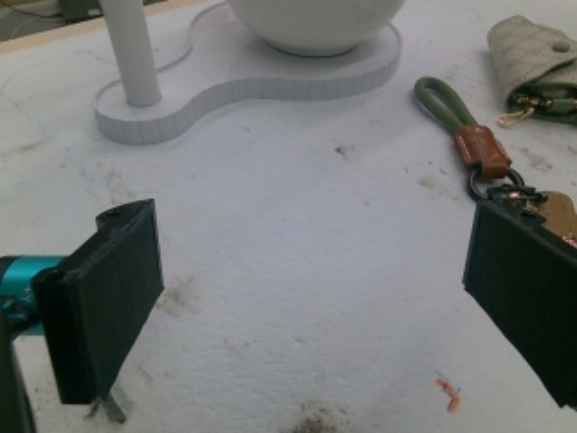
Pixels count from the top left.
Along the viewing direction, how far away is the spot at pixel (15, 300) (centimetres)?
Around 7.2 cm.
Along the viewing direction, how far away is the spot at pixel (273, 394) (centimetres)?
Around 13.2 cm.
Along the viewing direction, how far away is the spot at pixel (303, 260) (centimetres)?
Around 17.2 cm.
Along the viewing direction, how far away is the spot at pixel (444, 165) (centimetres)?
Around 22.4 cm.
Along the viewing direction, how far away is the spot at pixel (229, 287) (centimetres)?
Around 16.0 cm.
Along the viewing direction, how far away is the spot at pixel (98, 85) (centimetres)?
Around 26.2 cm.
